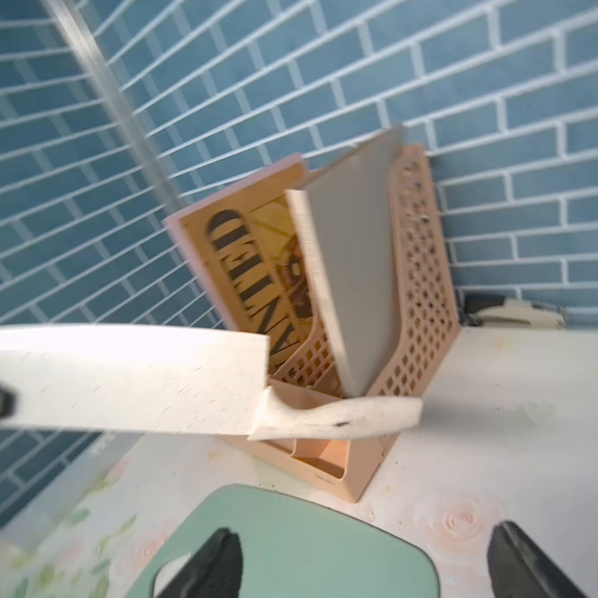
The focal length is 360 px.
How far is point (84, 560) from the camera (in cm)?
47.2
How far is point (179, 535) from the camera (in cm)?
45.2
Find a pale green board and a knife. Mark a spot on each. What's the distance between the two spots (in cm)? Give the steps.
Pale green board: pixel (313, 561), depth ~ 37.0 cm
Knife: pixel (114, 378), depth ~ 24.8 cm
Offset in the image plane ~ 22.8 cm
Depth offset = 37.0 - 24.8 = 12.2 cm
Distance = sqrt(offset in the image plane**2 + depth offset**2) = sqrt(22.8**2 + 12.2**2) = 25.9 cm
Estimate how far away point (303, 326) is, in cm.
53.6
